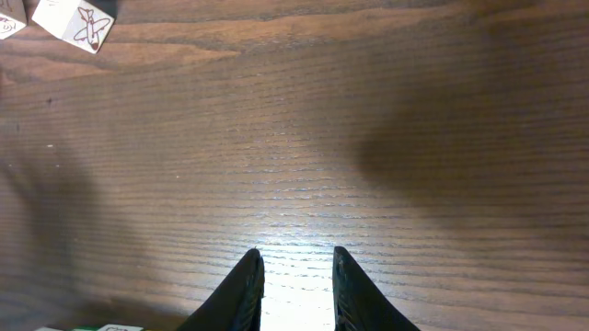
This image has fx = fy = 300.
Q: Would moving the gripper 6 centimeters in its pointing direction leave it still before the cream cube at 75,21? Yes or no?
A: Yes.
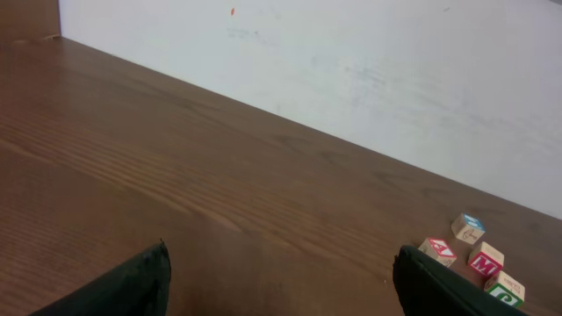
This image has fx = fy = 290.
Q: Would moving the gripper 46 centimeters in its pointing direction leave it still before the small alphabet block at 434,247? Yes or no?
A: No.
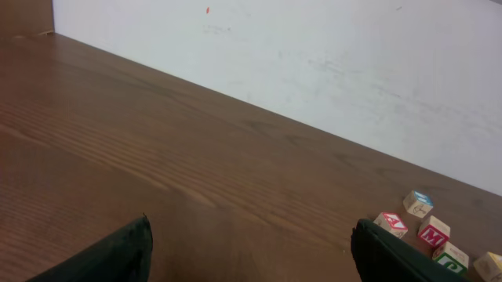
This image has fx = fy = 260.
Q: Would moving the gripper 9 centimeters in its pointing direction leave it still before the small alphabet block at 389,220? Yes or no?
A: Yes.
